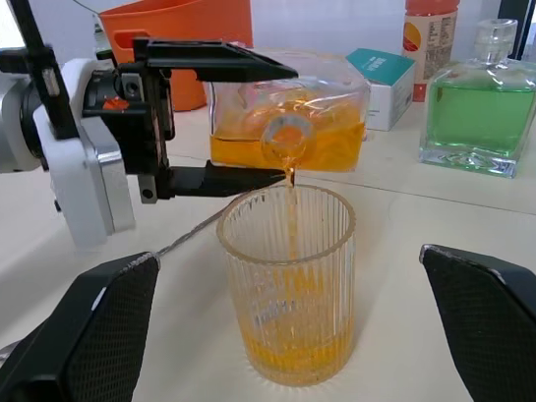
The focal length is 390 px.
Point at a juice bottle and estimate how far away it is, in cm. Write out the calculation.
Location: (432, 19)
Edge pixels: (403, 48), (450, 51)
Size in the image = sqrt((450 - 403)^2 + (51 - 48)^2) = 47 px
True size: about 5.9 cm
Depth = focal length * true size / size in the image = 390 * 5.9 / 47 = 49.0 cm
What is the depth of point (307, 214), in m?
0.216
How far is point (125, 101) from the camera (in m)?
0.186
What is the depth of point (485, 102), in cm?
33.9
